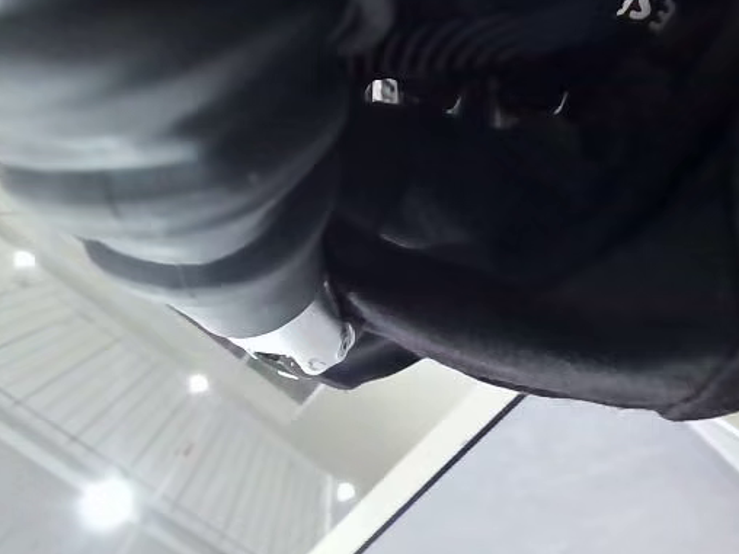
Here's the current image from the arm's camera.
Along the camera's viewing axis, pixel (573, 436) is 0.604 meters out.
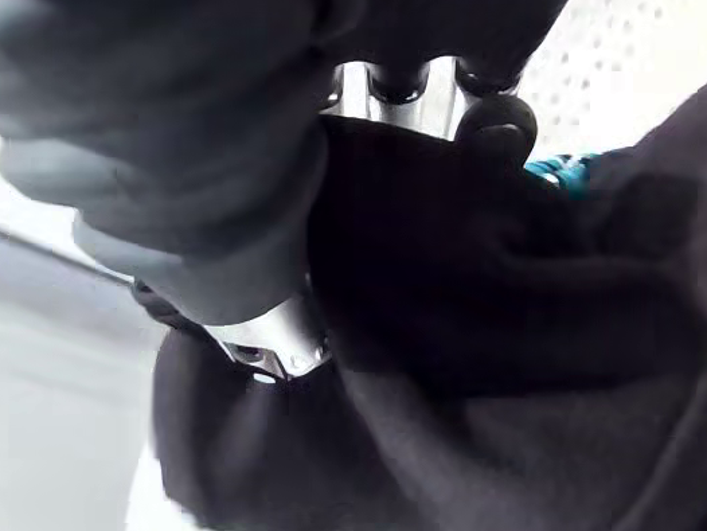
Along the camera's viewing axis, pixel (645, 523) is 0.072 meters out.
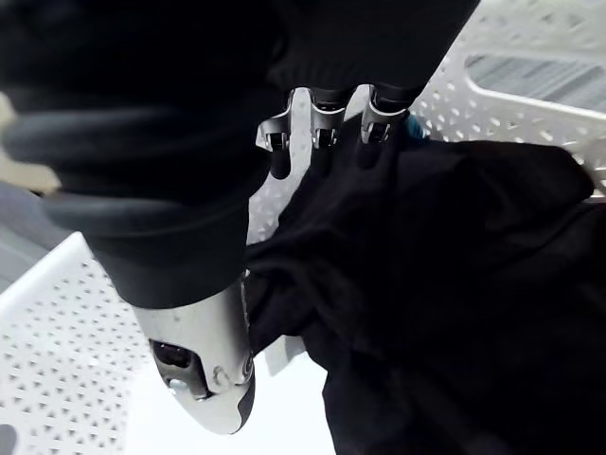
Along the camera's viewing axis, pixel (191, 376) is 0.075 meters out.
